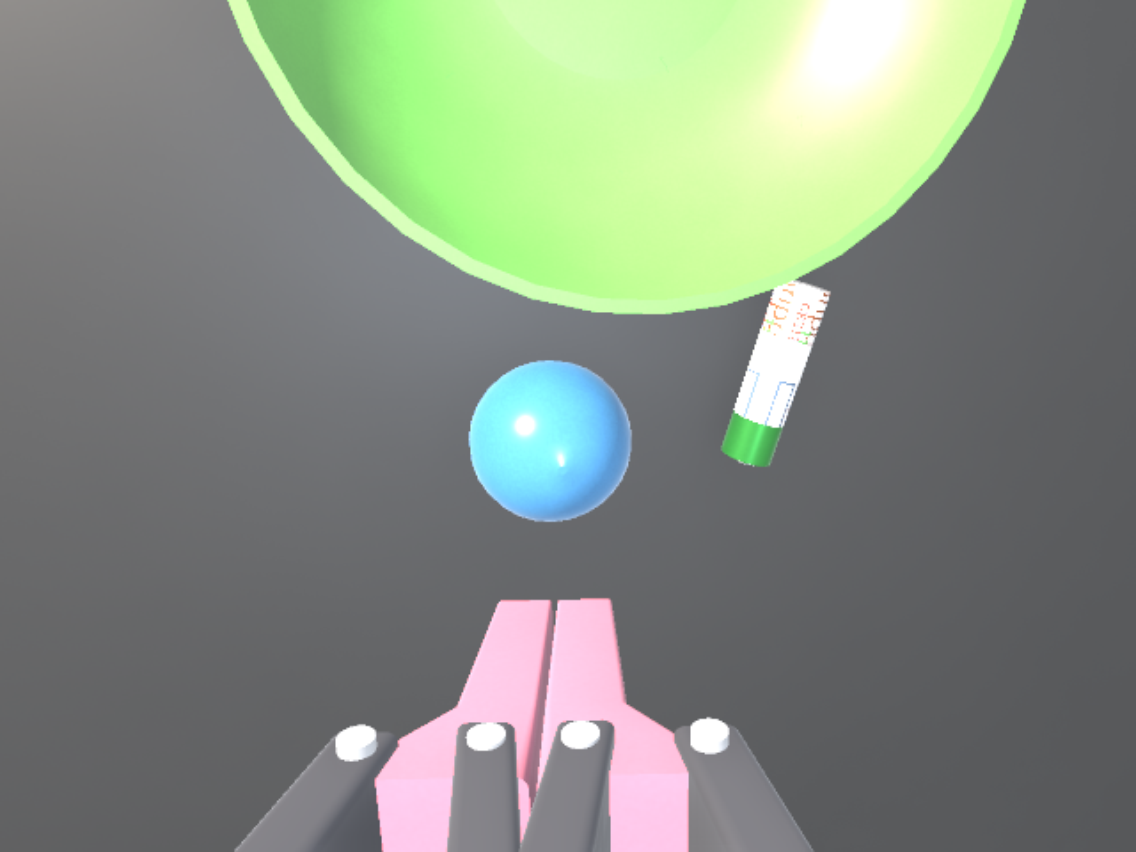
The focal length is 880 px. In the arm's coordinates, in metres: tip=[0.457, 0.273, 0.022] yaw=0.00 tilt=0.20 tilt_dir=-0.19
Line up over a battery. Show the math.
Battery: pixel (774, 371)
Where the gripper would land: (517, 501)
Error right in the image ~ 0.070 m
Error up in the image ~ 0.021 m
Image right, in the arm's axes = (cos(yaw), sin(yaw)) = (cos(0.00), sin(0.00)) = (1.000, 0.000)
Image up, in the arm's axes = (-sin(yaw), cos(yaw)) = (0.000, 1.000)
Move = error right * image right + error up * image up = 0.070 * (1.000, 0.000) + 0.021 * (0.000, 1.000) = (0.070, 0.021) m
Target = tip + move = (0.457, 0.273) + (0.070, 0.021) = (0.527, 0.294) m
Length of the move = sqrt(0.070**2 + 0.021**2) = 0.073 m
Already lined up (within 0.02 m)? 0.073 >= 0.02, so no
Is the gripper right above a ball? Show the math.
Ball: pixel (551, 441)
Where the gripper would land: (517, 501)
Error right in the image ~ 0.008 m
Error up in the image ~ 0.016 m
Image right, in the arm's axes = (cos(yaw), sin(yaw)) = (cos(0.00), sin(0.00)) = (1.000, 0.000)
Image up, in the arm's axes = (-sin(yaw), cos(yaw)) = (0.000, 1.000)
Move = error right * image right + error up * image up = 0.008 * (1.000, 0.000) + 0.016 * (0.000, 1.000) = (0.008, 0.016) m
Target = tip + move = (0.457, 0.273) + (0.008, 0.016) = (0.465, 0.289) m
Length of the move = sqrt(0.008**2 + 0.016**2) = 0.018 m
Lined up (within 0.02 m)? 0.018 < 0.02, so yes
